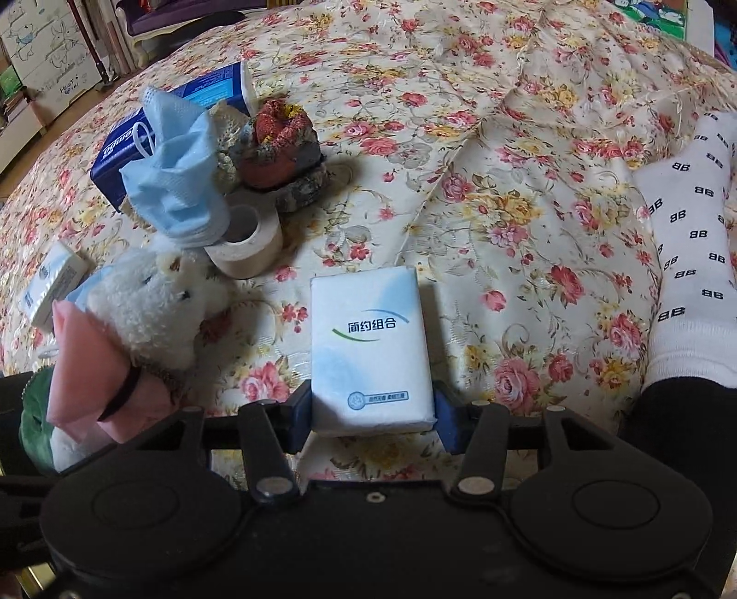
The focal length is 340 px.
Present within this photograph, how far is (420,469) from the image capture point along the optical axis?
14.2 centimetres

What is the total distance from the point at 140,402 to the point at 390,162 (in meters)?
0.211

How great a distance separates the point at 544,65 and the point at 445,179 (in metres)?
0.262

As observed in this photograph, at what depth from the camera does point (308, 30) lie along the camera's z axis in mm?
377

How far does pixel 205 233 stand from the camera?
160mm

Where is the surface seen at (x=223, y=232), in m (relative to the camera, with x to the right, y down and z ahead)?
(-0.083, -0.038, 0.168)

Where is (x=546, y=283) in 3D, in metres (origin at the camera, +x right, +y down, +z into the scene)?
(0.097, -0.012, 0.181)

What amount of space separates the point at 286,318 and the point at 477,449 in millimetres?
131

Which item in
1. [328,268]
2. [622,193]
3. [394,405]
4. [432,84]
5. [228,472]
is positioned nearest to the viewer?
[394,405]

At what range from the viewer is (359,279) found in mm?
139

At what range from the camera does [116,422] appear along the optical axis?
4.75 inches

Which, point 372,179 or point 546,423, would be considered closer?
point 546,423

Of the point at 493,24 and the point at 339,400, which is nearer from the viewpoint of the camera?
the point at 339,400

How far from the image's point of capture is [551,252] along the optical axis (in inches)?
7.46

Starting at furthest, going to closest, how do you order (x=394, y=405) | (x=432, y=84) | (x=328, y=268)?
(x=432, y=84)
(x=328, y=268)
(x=394, y=405)

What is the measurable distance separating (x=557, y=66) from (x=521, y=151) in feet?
0.631

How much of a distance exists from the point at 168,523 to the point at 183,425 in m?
0.039

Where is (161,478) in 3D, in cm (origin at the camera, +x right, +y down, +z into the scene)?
(-4.2, 3.4, 5.0)

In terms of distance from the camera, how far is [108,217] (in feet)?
0.795

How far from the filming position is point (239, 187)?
18.4 cm

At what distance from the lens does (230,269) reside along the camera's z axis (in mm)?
179

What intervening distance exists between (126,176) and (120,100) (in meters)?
0.453

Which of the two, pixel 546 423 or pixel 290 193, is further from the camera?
pixel 290 193
